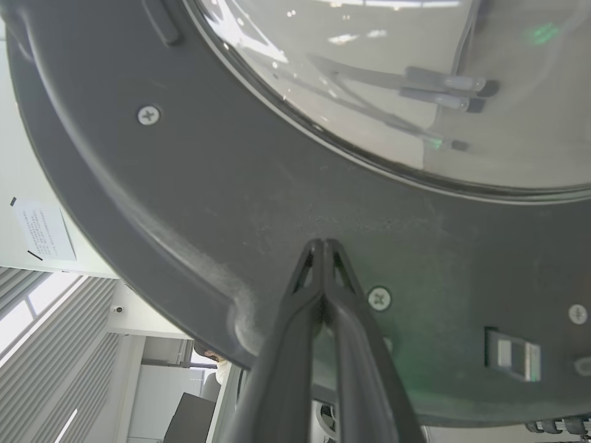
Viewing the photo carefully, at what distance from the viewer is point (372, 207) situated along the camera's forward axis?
12.1cm

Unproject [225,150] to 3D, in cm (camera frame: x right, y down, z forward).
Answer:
(-2.8, -2.9, 12.6)

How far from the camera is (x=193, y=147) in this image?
128 millimetres

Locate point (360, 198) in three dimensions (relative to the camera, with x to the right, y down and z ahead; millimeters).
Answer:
(26, -9, 121)

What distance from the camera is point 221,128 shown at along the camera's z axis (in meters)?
0.129

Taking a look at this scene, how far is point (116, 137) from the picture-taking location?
12.8 cm

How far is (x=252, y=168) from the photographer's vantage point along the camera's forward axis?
0.123 meters

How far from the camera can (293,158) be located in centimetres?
12.3

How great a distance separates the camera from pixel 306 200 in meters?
0.121

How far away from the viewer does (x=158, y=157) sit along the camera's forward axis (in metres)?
0.128

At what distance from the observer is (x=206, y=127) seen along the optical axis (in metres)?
0.129
